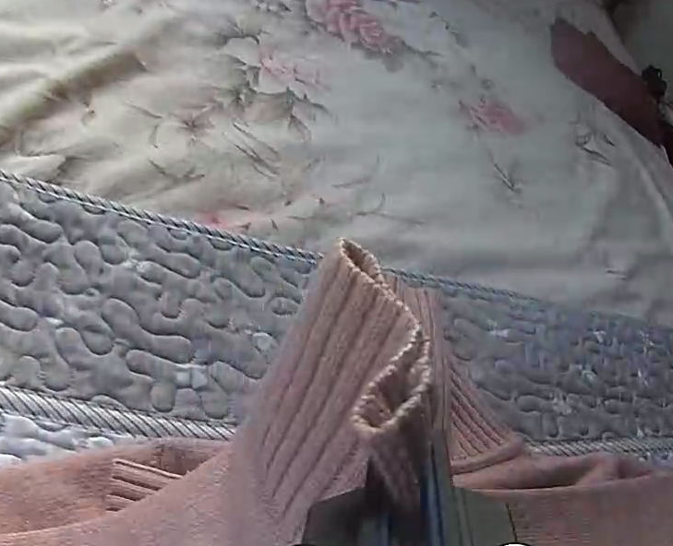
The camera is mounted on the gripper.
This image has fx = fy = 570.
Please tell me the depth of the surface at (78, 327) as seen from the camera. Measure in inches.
12.4 inches from the camera.
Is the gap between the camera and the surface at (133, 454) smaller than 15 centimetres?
no
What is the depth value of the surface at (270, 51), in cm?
Estimated at 59.8 centimetres.
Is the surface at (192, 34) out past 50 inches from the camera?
no
